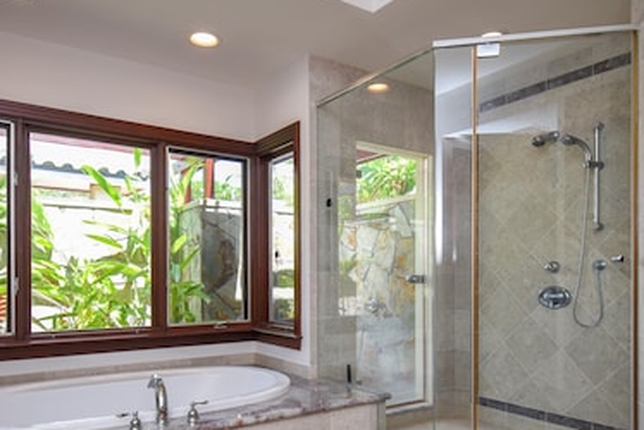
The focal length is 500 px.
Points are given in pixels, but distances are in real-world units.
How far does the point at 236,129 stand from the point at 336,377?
1.90 metres

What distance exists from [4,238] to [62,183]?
47 centimetres

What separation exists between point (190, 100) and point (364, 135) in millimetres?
1236

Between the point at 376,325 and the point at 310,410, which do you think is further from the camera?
the point at 376,325

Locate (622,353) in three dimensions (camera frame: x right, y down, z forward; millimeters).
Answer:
(1565, 733, 2601)

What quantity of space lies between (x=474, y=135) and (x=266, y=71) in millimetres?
1494

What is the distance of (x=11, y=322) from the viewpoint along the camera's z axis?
2734mm

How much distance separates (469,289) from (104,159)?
2.39m

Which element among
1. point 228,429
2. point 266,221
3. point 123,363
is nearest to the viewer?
point 228,429

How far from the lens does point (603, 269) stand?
282cm

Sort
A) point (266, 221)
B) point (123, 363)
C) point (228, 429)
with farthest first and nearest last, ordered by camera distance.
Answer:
point (266, 221) → point (123, 363) → point (228, 429)

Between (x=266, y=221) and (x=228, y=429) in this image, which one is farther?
(x=266, y=221)

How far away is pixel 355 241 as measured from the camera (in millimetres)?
3253

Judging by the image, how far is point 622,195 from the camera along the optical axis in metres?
2.70

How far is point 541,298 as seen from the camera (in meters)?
3.12

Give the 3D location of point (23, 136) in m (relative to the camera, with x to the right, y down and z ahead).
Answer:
(-1.73, -0.44, 2.87)

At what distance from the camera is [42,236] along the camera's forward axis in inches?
115

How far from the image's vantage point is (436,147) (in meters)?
3.01

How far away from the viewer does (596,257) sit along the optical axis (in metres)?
2.87

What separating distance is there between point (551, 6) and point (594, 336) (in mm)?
1822

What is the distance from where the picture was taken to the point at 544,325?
10.2 ft

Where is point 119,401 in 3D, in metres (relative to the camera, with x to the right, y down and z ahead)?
(-1.18, 1.09, 2.76)
